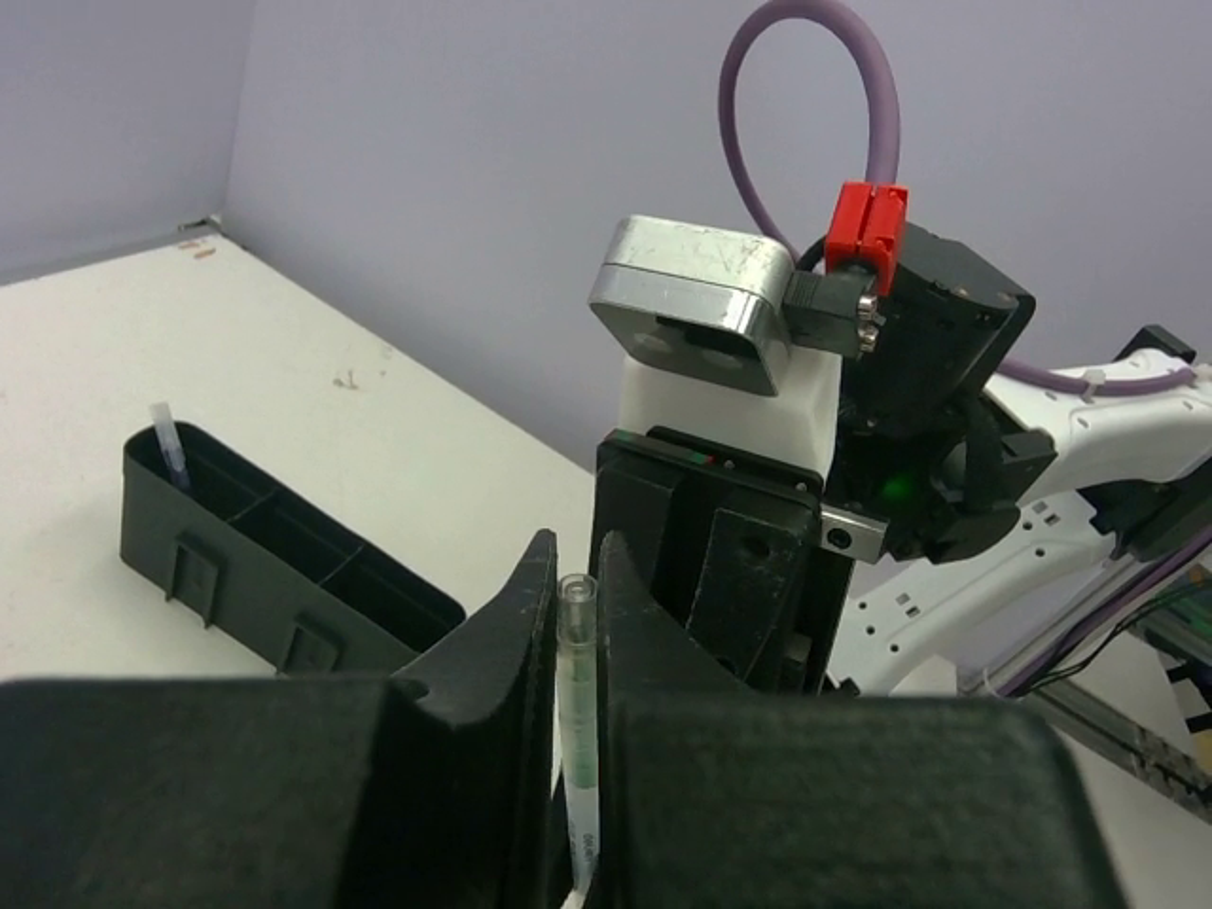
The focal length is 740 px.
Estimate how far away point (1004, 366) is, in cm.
34.2
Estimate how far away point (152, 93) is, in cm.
71.6
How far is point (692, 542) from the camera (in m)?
0.193
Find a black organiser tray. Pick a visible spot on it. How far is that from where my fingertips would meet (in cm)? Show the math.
Where the fingertips would meet: pixel (576, 582), depth ≈ 14.8 cm
Black organiser tray: pixel (237, 548), depth ≈ 44.5 cm
Forward = object depth - fingertip depth = 44.5 - 14.8 = 29.7 cm
Right of the fingertips ≈ -22.3 cm
Down from the fingertips ≈ 2.9 cm
Straight-line distance = √(forward² + right² + down²) = √(29.7² + (-22.3)² + 2.9²) = 37.3 cm
